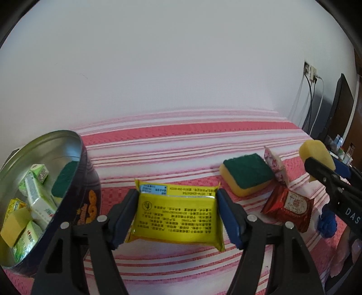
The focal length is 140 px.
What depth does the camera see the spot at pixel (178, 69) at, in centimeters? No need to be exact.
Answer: 33
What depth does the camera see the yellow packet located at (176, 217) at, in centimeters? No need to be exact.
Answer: 10
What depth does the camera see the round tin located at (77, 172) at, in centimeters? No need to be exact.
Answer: 11
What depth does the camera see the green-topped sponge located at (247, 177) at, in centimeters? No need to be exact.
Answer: 16
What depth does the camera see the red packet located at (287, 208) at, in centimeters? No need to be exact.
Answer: 12
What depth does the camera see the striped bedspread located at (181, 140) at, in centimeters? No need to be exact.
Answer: 27
